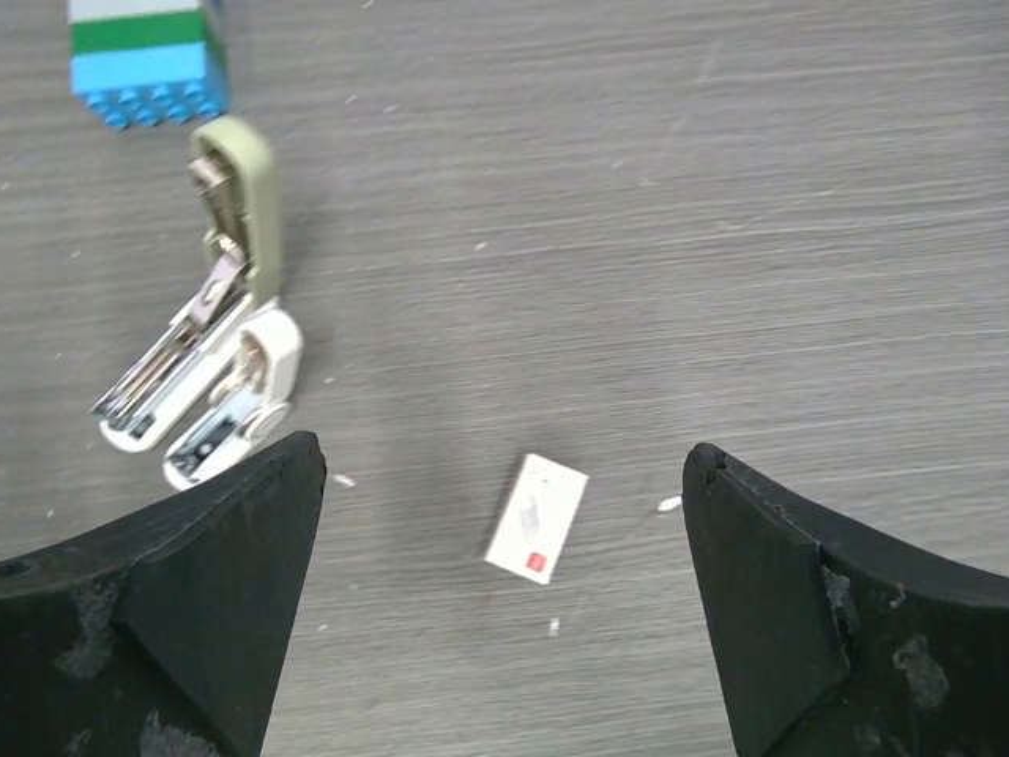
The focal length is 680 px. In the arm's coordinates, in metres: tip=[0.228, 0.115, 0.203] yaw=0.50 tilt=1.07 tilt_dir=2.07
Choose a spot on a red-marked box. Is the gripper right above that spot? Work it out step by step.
Red-marked box: pixel (536, 518)
Going straight down, the gripper lands at: (507, 486)
Error right in the image ≈ 0.013 m
Error up in the image ≈ -0.015 m
Image right, in the arm's axes = (cos(yaw), sin(yaw)) = (cos(0.50), sin(0.50)) = (0.878, 0.479)
Image up, in the arm's axes = (-sin(yaw), cos(yaw)) = (-0.479, 0.878)
Move = error right · image right + error up · image up = 0.013 · (0.878, 0.479) + (-0.015) · (-0.479, 0.878) = (0.019, -0.007) m
Goal = tip + move = (0.228, 0.115) + (0.019, -0.007) = (0.247, 0.108) m
Length of the move = √(0.019² + (-0.007)²) = 0.02025 m
Lined up (within 0.02 m)? 0.02025 ≥ 0.02, so no
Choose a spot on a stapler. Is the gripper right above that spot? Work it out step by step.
Stapler: pixel (212, 338)
Going straight down, the gripper lands at: (507, 486)
Error right in the image ≈ -0.138 m
Error up in the image ≈ 0.066 m
Image right, in the arm's axes = (cos(yaw), sin(yaw)) = (cos(0.50), sin(0.50)) = (0.878, 0.479)
Image up, in the arm's axes = (-sin(yaw), cos(yaw)) = (-0.479, 0.878)
Move = error right · image right + error up · image up = -0.138 · (0.878, 0.479) + 0.066 · (-0.479, 0.878) = (-0.153, -0.008) m
Goal = tip + move = (0.228, 0.115) + (-0.153, -0.008) = (0.075, 0.107) m
Length of the move = √((-0.153)² + (-0.008)²) = 0.153 m
Lined up (within 0.02 m)? 0.153 ≥ 0.02, so no
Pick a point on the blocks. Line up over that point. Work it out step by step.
Blocks: pixel (145, 65)
Going straight down, the gripper lands at: (507, 486)
Error right in the image ≈ -0.177 m
Error up in the image ≈ 0.200 m
Image right, in the arm's axes = (cos(yaw), sin(yaw)) = (cos(0.50), sin(0.50)) = (0.878, 0.479)
Image up, in the arm's axes = (-sin(yaw), cos(yaw)) = (-0.479, 0.878)
Move = error right · image right + error up · image up = -0.177 · (0.878, 0.479) + 0.200 · (-0.479, 0.878) = (-0.251, 0.091) m
Goal = tip + move = (0.228, 0.115) + (-0.251, 0.091) = (-0.023, 0.206) m
Length of the move = √((-0.251)² + 0.091²) = 0.267 m
Lined up before moving (within 0.02 m)? 0.267 ≥ 0.02, so no
